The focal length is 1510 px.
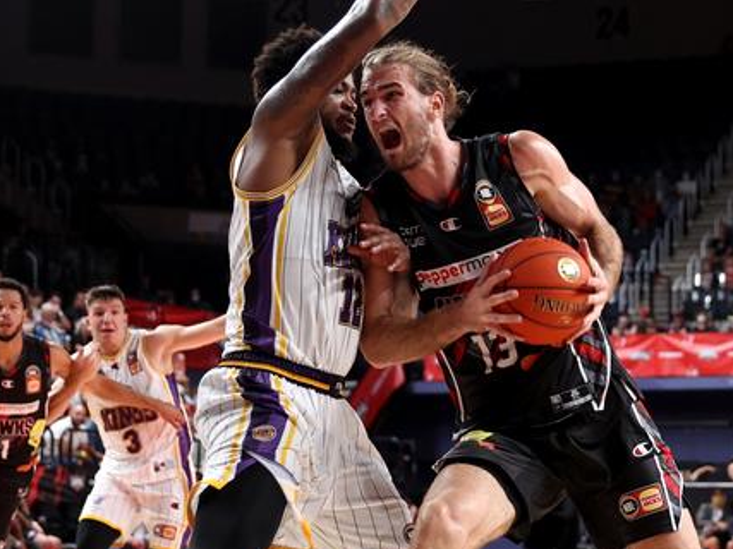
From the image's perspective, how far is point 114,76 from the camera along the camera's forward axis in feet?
102

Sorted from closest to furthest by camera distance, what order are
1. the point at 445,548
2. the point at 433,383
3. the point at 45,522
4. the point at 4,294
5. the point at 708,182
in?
the point at 445,548, the point at 4,294, the point at 45,522, the point at 433,383, the point at 708,182

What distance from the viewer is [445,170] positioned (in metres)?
4.87

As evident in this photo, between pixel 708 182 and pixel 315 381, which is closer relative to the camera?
pixel 315 381

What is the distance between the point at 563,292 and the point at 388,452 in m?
16.4

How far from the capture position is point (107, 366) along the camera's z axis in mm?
9672

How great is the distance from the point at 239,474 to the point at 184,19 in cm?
2830

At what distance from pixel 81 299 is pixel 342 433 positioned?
15.0 meters

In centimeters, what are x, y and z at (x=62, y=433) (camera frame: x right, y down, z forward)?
(-298, 156, 1492)

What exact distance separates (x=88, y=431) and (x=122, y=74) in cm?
1699

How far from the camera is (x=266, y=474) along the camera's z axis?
4.22 meters

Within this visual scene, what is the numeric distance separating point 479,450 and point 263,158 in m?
1.12

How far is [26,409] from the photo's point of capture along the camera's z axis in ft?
31.0

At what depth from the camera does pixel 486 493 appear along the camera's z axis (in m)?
4.50

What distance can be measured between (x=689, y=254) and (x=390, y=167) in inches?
884

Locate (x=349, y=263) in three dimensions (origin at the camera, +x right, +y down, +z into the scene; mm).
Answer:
(-53, -35, 4712)

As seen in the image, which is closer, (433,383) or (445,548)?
(445,548)

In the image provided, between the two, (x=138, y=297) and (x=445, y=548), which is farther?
(x=138, y=297)

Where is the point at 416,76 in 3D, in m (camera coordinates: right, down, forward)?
(0.16, -0.63, 4.78)

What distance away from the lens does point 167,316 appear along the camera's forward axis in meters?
20.9

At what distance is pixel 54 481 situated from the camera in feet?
47.3

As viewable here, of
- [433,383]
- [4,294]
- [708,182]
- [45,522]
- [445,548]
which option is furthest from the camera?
[708,182]

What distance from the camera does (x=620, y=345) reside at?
829 inches
